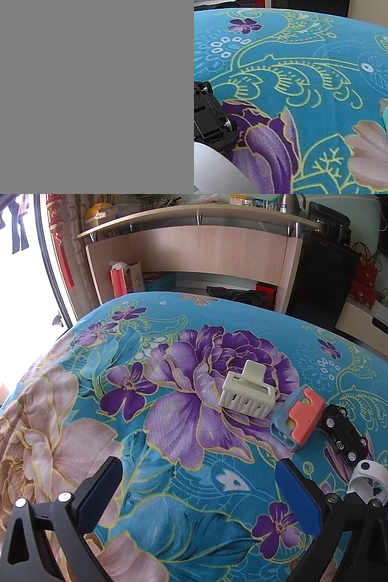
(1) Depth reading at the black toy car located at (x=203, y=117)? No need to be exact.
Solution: 13 cm.
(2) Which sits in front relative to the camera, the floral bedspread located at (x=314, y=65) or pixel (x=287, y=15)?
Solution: The floral bedspread located at (x=314, y=65).
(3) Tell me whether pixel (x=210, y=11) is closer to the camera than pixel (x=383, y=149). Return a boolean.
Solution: False
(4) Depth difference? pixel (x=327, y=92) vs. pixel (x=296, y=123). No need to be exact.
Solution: 3 cm.
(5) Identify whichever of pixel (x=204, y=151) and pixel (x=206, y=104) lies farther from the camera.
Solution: Pixel (x=206, y=104).
